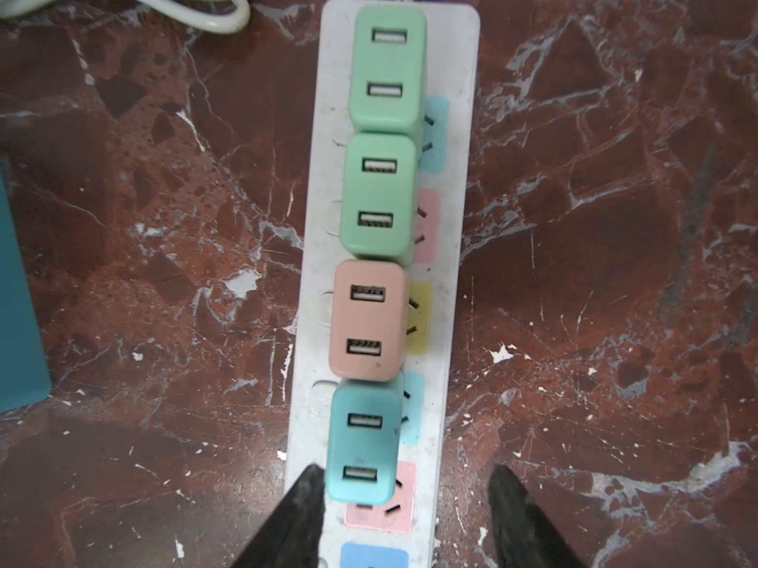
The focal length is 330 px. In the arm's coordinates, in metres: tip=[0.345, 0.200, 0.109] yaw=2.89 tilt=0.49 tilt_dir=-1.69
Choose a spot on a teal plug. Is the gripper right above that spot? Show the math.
Teal plug: at (364, 443)
Where the gripper would land: (403, 441)
Offset right in the picture ≈ -0.013 m
Offset up in the picture ≈ 0.000 m
Picture right, in the arm's axes = (cos(yaw), sin(yaw)) = (cos(2.89), sin(2.89)) = (-0.969, 0.249)
Picture up, in the arm's axes = (-sin(yaw), cos(yaw)) = (-0.249, -0.969)
Move = offset right × picture right + offset up × picture up = -0.013 × (-0.969, 0.249) + 0.000 × (-0.249, -0.969) = (0.013, -0.003) m
New position = tip + move = (0.345, 0.200) + (0.013, -0.003) = (0.358, 0.197) m
Length of the move = √(0.013² + (-0.003)²) = 0.013 m
Lined up (within 0.02 m)? 0.013 < 0.02, so yes
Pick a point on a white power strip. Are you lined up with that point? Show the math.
White power strip: at (458, 61)
Where the gripper would land: (403, 441)
Offset right in the picture ≈ 0.025 m
Offset up in the picture ≈ 0.156 m
Picture right, in the arm's axes = (cos(yaw), sin(yaw)) = (cos(2.89), sin(2.89)) = (-0.969, 0.249)
Picture up, in the arm's axes = (-sin(yaw), cos(yaw)) = (-0.249, -0.969)
Move = offset right × picture right + offset up × picture up = 0.025 × (-0.969, 0.249) + 0.156 × (-0.249, -0.969) = (-0.063, -0.145) m
New position = tip + move = (0.345, 0.200) + (-0.063, -0.145) = (0.282, 0.055) m
Length of the move = √((-0.063)² + (-0.145)²) = 0.158 m
Lined up (within 0.02 m)? 0.158 ≥ 0.02, so no
